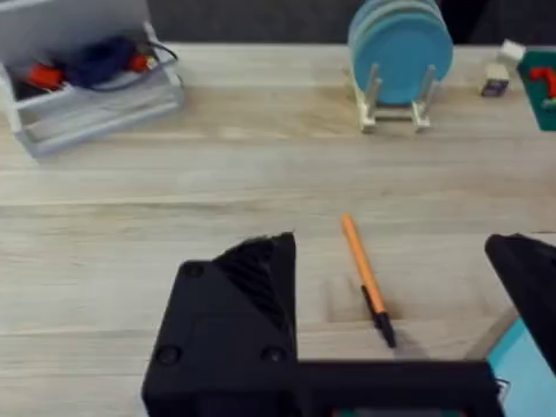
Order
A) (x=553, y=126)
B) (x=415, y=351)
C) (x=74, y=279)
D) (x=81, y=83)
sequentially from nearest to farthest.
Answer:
(x=415, y=351)
(x=74, y=279)
(x=81, y=83)
(x=553, y=126)

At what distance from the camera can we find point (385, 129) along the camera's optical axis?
523 mm

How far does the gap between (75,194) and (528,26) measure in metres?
1.982

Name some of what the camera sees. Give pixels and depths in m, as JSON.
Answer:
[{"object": "orange pen", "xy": [366, 278], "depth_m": 0.410}, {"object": "bag", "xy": [514, 361], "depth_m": 0.330}]

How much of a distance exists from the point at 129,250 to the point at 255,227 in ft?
0.423

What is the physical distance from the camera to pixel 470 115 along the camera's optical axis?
0.537 metres

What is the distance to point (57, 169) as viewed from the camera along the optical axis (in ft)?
1.589

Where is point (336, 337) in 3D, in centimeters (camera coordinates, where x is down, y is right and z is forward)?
(12.0, 5.5, 38.8)

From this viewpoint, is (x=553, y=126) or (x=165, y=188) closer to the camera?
(x=165, y=188)

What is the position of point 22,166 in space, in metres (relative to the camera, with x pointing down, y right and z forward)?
(-0.047, -0.285, 0.486)

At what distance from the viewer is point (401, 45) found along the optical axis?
47.2cm

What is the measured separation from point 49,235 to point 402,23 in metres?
0.433

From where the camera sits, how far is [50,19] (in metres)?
0.478

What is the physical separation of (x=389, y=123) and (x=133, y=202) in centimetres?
32.0

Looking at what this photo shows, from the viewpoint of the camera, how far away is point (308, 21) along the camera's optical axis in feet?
5.914

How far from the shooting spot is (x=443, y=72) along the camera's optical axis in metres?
0.495

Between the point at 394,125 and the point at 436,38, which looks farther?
the point at 394,125

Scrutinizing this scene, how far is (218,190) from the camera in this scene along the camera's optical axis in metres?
0.472
